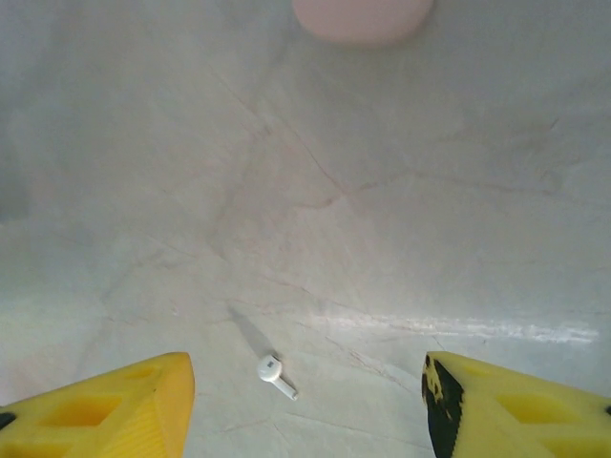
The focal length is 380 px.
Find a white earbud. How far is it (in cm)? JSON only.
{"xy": [270, 366], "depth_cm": 24.8}
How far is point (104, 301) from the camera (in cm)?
33.5
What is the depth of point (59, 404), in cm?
6.7
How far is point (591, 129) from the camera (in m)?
0.145
